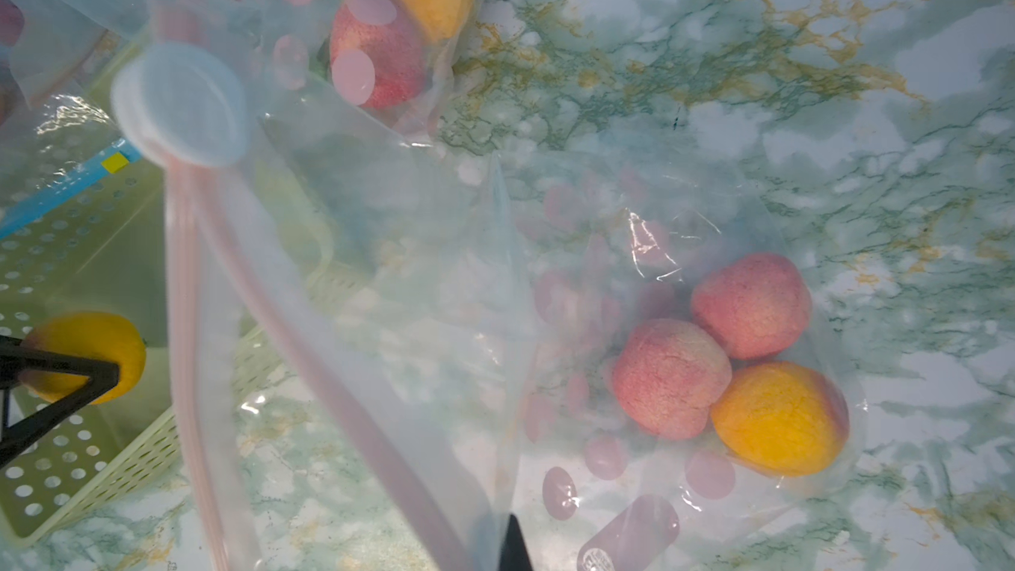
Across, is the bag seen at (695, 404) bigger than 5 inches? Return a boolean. true
